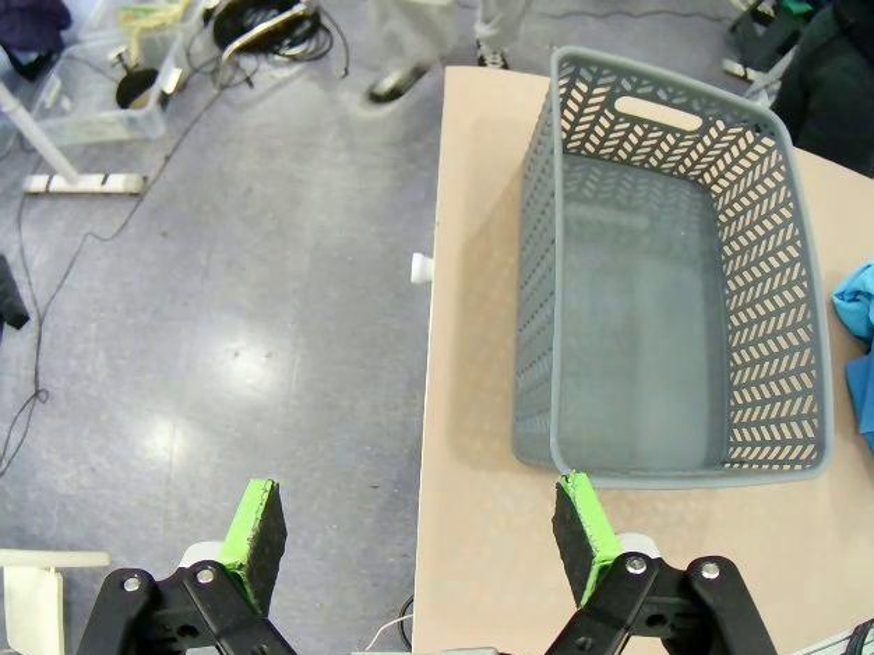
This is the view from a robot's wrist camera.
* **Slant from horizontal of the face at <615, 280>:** 0 deg
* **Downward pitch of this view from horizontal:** 75 deg
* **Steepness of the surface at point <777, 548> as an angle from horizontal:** 0 deg
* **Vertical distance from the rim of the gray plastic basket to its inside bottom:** 11.8 centimeters
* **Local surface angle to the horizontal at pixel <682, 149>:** 86 deg
